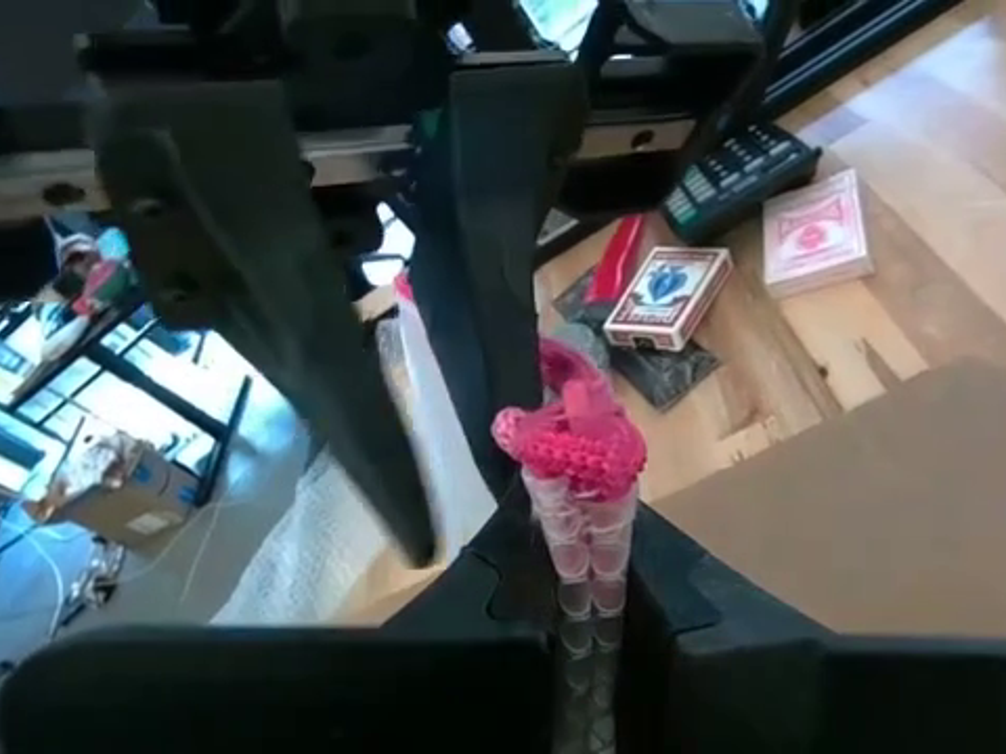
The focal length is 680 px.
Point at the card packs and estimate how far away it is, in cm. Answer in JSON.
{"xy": [669, 298], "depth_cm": 51.3}
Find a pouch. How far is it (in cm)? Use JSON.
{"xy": [573, 453], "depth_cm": 8.8}
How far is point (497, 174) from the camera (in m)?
0.126
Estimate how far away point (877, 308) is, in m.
0.427
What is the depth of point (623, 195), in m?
0.181
